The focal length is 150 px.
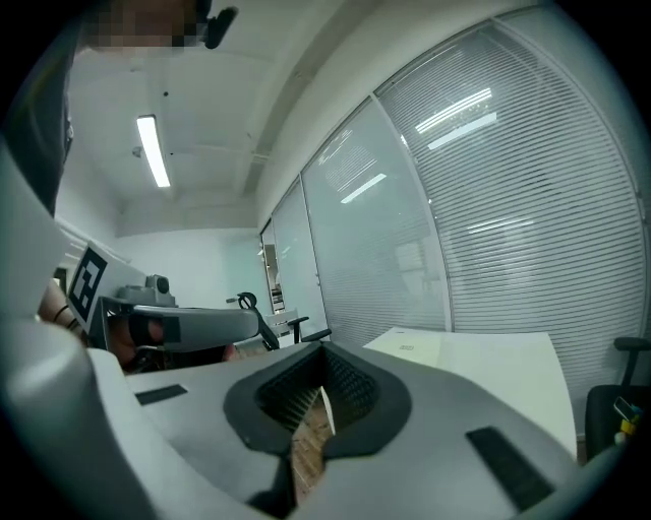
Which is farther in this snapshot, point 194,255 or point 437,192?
point 194,255

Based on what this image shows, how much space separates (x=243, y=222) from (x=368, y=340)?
2879mm

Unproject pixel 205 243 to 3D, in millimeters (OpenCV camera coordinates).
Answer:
(-2142, -325, 2320)

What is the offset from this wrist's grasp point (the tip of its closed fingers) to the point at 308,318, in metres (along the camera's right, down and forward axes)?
(-0.174, 0.533, 1.411)

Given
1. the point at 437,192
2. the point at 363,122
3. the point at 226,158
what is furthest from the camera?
the point at 226,158

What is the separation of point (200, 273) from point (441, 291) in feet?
10.254

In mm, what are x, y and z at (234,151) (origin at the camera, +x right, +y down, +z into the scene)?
(-1442, -1726, 1898)

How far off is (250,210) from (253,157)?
105.5cm

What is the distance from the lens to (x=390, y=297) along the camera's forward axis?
0.863 m

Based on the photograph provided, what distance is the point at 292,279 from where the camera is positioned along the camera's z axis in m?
1.833

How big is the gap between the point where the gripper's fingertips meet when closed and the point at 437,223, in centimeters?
77.1

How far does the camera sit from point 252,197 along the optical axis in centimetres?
289.6

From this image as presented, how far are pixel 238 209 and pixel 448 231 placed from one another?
10.634 feet

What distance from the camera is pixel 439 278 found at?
637 mm

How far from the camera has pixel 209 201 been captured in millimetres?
2437

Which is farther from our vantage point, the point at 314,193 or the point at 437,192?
the point at 314,193

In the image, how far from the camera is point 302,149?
140.7cm

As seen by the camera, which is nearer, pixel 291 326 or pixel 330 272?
pixel 330 272

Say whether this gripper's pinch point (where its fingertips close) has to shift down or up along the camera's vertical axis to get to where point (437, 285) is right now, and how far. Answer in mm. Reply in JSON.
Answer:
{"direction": "down", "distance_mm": 66}

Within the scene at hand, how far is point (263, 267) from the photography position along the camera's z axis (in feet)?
9.098

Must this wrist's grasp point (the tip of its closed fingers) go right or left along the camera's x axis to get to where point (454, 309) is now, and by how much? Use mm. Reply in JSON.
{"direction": "right", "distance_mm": 606}

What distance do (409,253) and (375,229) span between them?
0.834ft

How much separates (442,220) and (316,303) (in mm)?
1226

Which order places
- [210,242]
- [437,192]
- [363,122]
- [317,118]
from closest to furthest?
[437,192] < [363,122] < [317,118] < [210,242]

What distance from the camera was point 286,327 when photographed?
4.747 ft

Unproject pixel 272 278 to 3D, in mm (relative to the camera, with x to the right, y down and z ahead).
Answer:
(-1004, 322, 2745)

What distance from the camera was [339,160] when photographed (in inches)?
42.08
